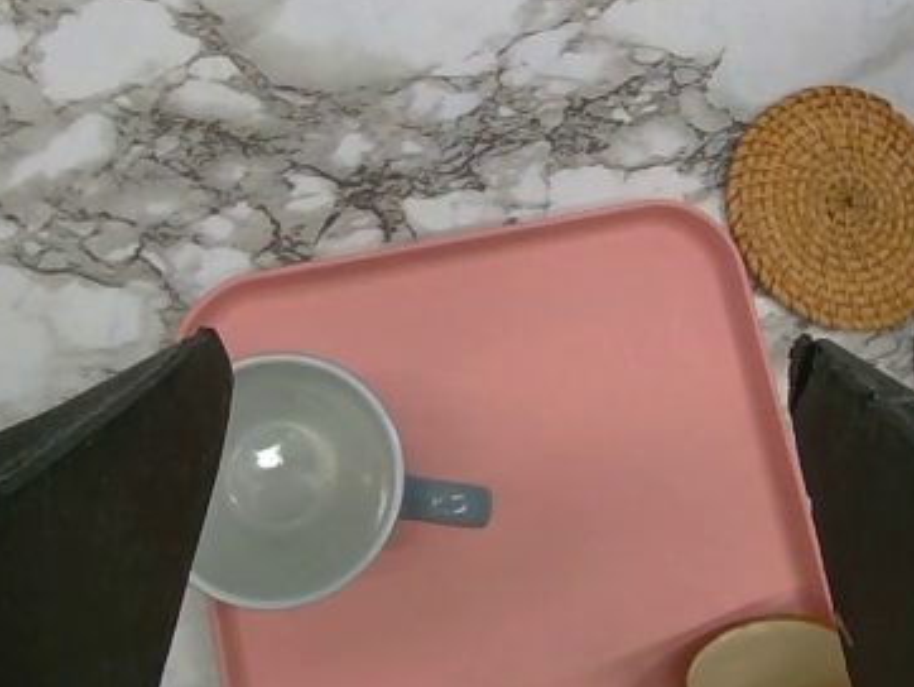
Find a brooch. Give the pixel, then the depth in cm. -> brooch not visible
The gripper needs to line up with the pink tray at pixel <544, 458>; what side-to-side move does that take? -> right by 0.4 centimetres
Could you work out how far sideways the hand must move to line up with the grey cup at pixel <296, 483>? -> left by 7.2 centimetres
